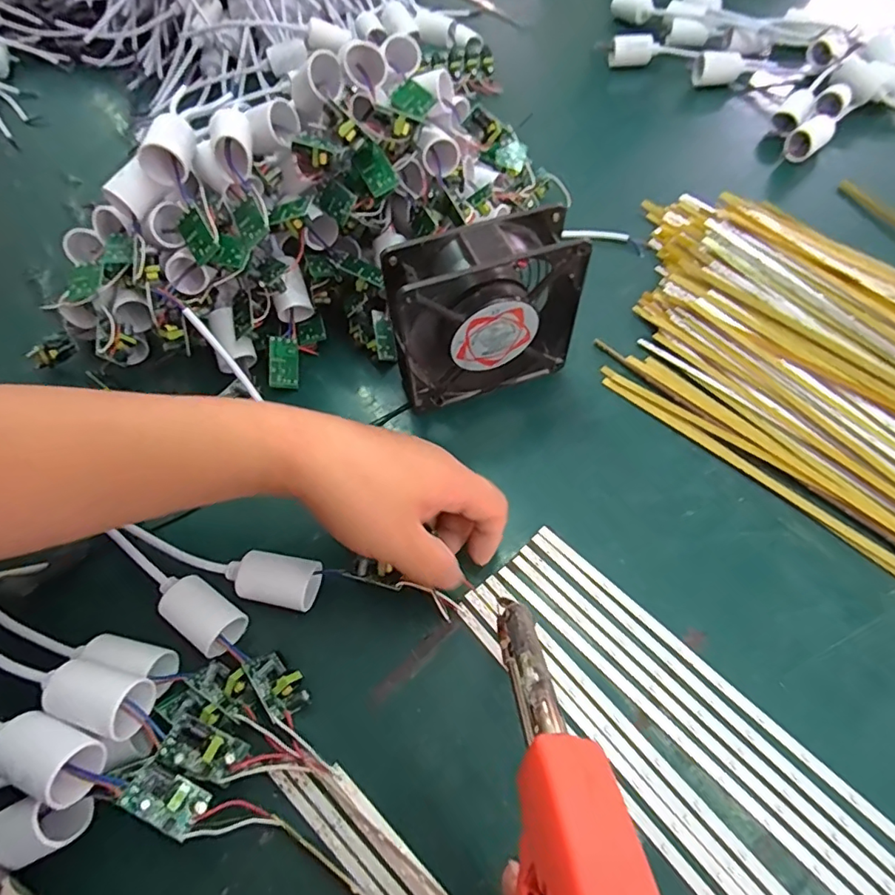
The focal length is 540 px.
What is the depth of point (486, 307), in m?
0.337
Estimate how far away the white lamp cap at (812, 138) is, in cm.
52.9
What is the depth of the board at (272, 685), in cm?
29.6
